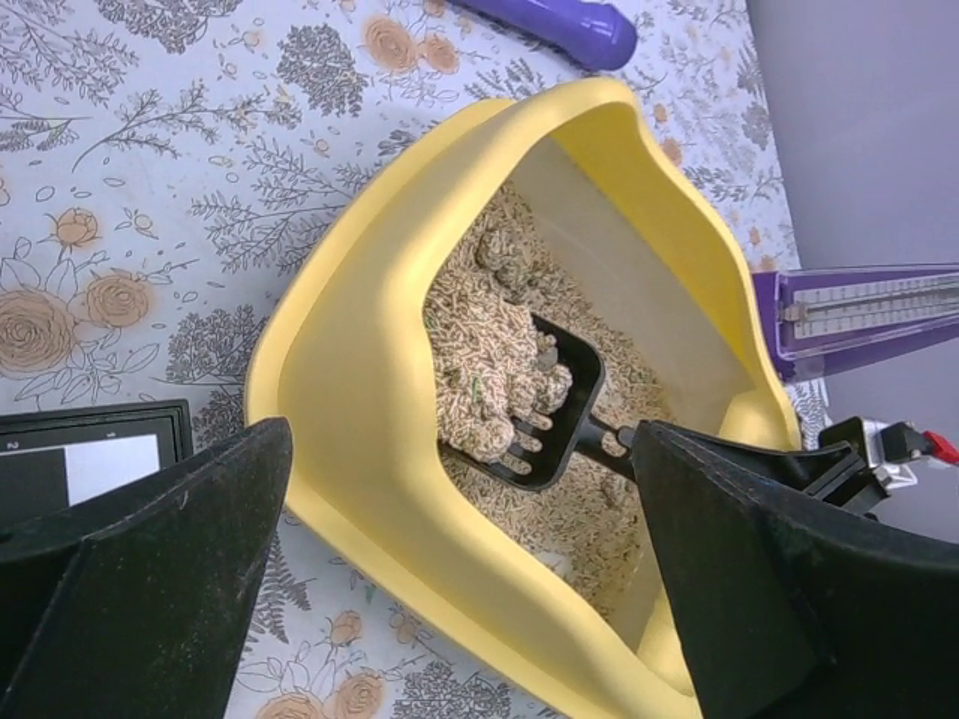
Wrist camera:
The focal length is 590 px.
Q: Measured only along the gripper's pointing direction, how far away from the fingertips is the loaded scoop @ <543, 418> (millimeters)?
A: Approximately 116mm
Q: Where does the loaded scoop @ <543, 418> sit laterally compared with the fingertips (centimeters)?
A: 4.5cm right
